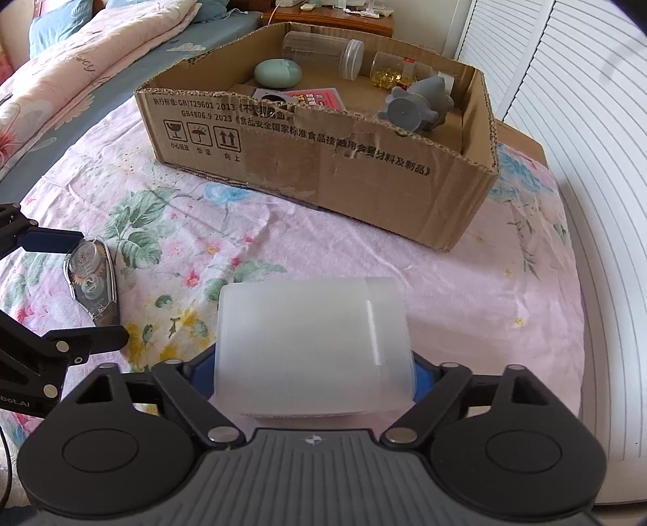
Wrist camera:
distance from the green oval case at pixel (278, 74) to the pink card at pixel (320, 97) is roughly 7 cm
For the white plastic jar at pixel (313, 348) versus the pink card at pixel (320, 97), the deeper object is the pink card.
The floral bedsheet at pixel (485, 291) appears at a camera distance of 18 cm.
The 3D distance between the white plastic jar at pixel (313, 348) and the floral bedsheet at pixel (485, 291) comes to 14 cm.
Measured from the camera, the farther of the green oval case at pixel (278, 74) and the point at (411, 372) is the green oval case at pixel (278, 74).
